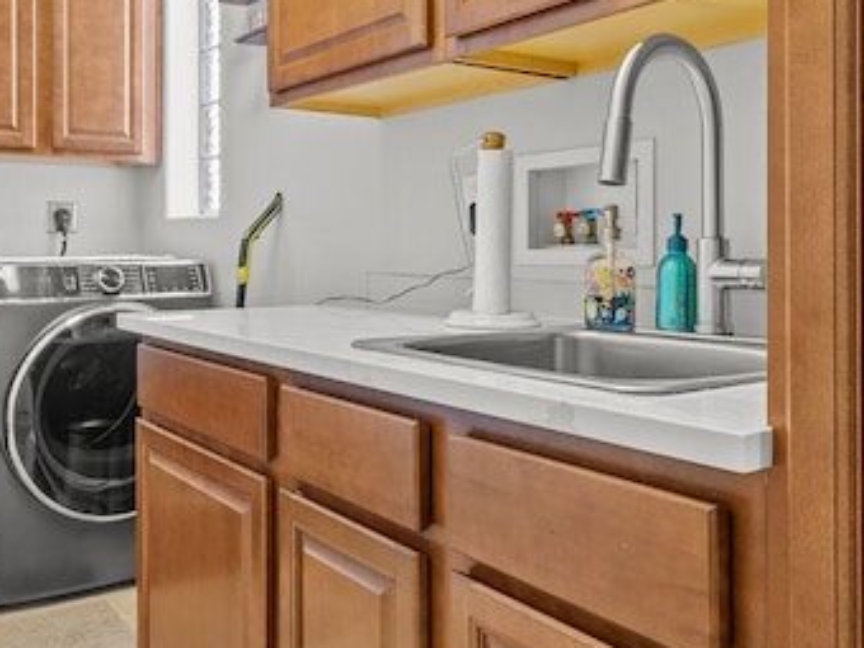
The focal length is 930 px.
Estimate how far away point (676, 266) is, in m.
1.390
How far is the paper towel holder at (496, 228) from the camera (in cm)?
157.8
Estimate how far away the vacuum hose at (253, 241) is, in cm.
268.6
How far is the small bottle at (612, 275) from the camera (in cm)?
148.5
